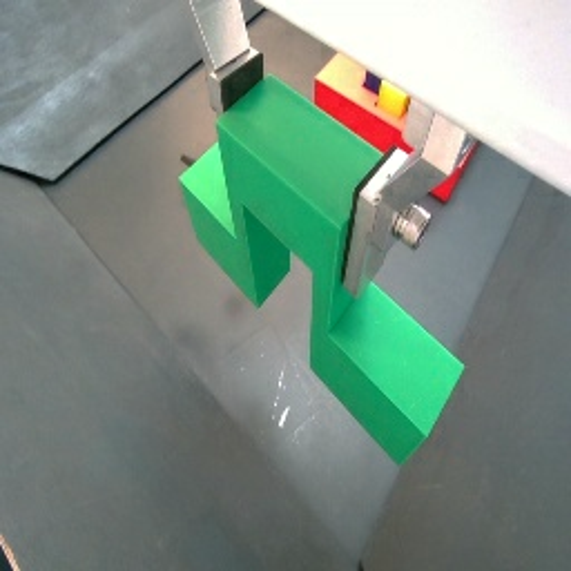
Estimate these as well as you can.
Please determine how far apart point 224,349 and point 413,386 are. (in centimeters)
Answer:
28.6cm
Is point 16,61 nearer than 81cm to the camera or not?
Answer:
Yes
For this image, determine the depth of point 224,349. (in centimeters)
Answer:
40.6cm
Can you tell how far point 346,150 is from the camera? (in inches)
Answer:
5.0in
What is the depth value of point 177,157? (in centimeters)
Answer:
53.3cm
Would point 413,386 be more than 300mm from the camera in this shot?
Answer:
No
